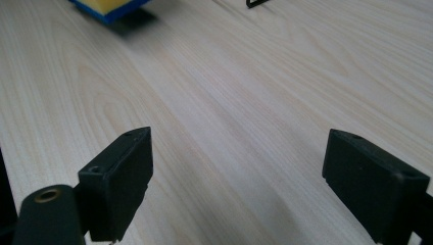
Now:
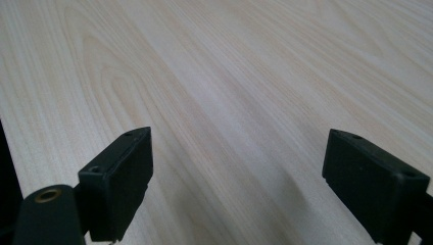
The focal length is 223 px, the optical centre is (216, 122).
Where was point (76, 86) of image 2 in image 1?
[70, 112]
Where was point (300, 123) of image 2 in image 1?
[275, 137]
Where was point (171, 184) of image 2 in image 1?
[156, 198]
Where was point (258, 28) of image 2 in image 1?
[237, 54]
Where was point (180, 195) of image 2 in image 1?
[164, 208]
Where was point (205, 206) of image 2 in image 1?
[188, 218]
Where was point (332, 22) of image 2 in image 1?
[302, 47]
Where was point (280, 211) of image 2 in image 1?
[257, 220]
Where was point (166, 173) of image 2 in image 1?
[152, 188]
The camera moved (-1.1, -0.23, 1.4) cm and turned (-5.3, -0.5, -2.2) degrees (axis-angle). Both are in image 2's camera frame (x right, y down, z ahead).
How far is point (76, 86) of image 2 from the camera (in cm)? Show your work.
Match in image 1: (70, 112)
Lens distortion: small
With the camera's turn undone = (70, 112) rotated by (5.3, 0.5, 2.2) degrees = (72, 86)
Shift in x = 72 - 76 = -4 px, too small to triangulate
Depth ≈ 15.2 cm
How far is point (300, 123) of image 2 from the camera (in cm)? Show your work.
Match in image 1: (275, 137)
Lens distortion: small
With the camera's turn undone = (275, 137) rotated by (5.3, 0.5, 2.2) degrees = (277, 119)
Shift in x = 277 - 300 = -23 px
Pixels from centre = 277 - 216 = 61 px
Depth = (focal length · move right - pixels from centre · move ahead) / shift = (223 · (-1.1) - 61 · 1.4) / (-23) = (-245.3 - 85.4) / (-23) = -330.7 / (-23) = 14.4 cm
